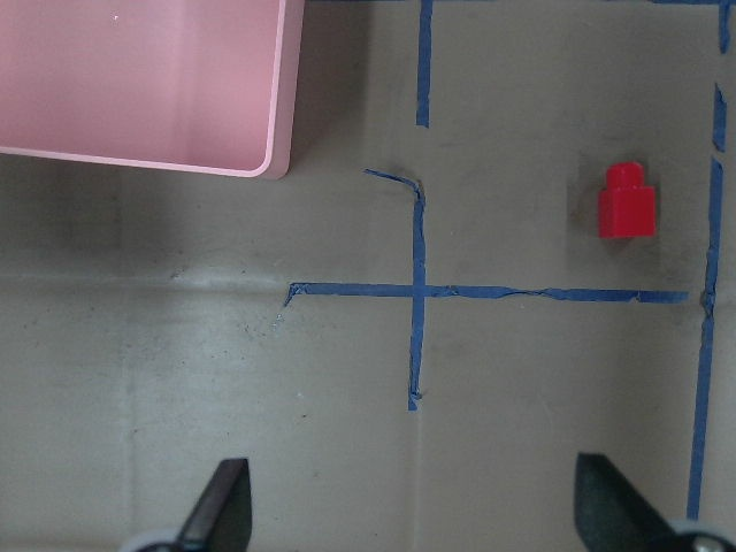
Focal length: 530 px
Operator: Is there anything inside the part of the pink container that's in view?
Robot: No, the part of it that can be seen looks empty.
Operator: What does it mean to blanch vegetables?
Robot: Boiling them briefly, then cooling them in ice water.
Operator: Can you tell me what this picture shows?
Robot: It's a view down onto a dull grey-brown surface marked with strips of blue tape, with a pink container in a top corner, a small red block on the right and two dark gripper fingers at the bottom edge.
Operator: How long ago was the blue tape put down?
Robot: The photo can't tell me that.
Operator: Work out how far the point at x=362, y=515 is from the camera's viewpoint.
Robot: 462 mm
